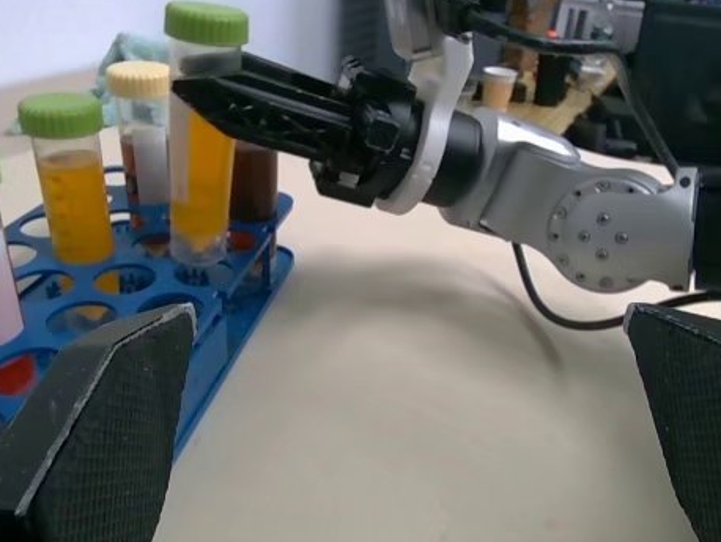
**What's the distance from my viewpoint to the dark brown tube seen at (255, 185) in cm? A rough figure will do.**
About 34 centimetres.

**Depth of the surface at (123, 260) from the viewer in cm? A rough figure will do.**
Around 30 centimetres.

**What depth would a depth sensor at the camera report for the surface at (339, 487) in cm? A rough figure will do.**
The surface at (339, 487) sits about 24 centimetres away.

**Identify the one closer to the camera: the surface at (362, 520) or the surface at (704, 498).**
The surface at (704, 498), I think.

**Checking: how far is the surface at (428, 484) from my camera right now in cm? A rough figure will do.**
Around 25 centimetres.

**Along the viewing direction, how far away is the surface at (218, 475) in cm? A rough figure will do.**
It's roughly 24 centimetres from the lens.

